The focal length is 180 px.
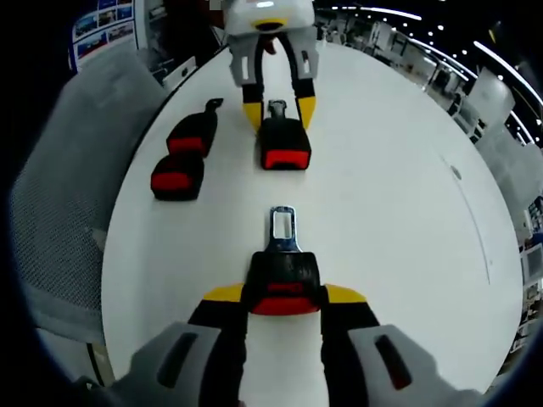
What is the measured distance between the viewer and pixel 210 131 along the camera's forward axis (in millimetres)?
185

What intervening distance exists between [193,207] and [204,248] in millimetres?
44

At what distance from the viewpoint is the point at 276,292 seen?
10.7 cm

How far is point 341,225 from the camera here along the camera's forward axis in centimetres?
16.3

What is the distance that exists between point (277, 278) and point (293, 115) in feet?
0.759

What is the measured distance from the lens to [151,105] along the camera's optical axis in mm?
239

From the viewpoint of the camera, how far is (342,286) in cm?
13.5

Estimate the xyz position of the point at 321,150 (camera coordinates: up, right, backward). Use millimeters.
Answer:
(71, 55, -211)

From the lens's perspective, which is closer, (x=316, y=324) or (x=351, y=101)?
(x=316, y=324)

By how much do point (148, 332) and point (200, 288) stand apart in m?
0.074

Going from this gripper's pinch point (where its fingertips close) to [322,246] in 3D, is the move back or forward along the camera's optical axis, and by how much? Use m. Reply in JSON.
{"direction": "forward", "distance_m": 0.026}

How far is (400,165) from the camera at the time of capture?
21.8 cm

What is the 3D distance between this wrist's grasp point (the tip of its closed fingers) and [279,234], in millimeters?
48

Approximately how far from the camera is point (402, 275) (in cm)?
14.0

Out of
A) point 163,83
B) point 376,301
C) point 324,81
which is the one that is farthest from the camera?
point 163,83

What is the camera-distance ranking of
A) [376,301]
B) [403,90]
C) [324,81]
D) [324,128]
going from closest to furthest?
[376,301] → [324,128] → [324,81] → [403,90]

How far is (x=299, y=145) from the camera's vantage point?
16.7 cm

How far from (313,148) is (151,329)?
0.261 meters

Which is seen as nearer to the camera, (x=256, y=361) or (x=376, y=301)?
(x=256, y=361)

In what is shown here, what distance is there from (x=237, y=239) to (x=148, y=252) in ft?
0.295

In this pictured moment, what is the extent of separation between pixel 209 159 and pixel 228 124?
0.072 metres

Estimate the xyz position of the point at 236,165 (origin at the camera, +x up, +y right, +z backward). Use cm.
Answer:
(4.6, -4.5, -18.8)

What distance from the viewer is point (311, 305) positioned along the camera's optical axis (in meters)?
0.107

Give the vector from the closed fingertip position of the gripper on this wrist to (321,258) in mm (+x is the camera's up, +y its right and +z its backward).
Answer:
(19, 34, -21)

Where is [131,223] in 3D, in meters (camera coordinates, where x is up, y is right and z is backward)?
(-0.017, -0.156, -0.145)

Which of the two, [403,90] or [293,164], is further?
[403,90]

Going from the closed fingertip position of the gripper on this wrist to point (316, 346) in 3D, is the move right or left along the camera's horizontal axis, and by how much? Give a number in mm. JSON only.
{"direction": "right", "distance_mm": 27}
